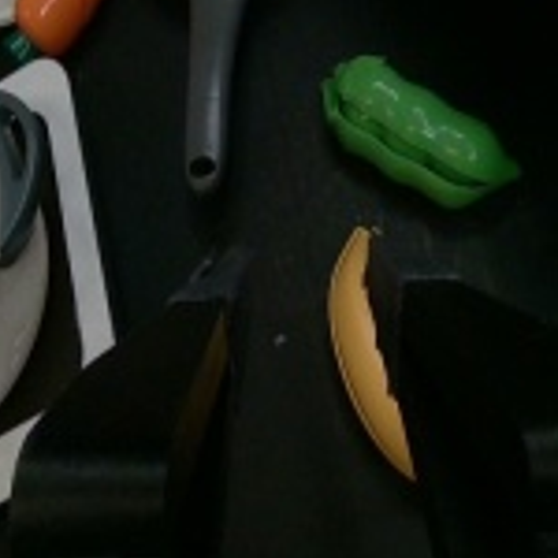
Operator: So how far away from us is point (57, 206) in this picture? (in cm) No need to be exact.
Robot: 29
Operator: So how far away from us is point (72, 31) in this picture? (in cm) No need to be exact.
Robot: 35
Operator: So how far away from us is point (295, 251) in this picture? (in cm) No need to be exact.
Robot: 30
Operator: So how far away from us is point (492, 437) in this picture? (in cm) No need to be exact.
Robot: 8
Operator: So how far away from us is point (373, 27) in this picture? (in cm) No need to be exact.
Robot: 31
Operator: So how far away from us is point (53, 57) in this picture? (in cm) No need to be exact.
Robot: 35
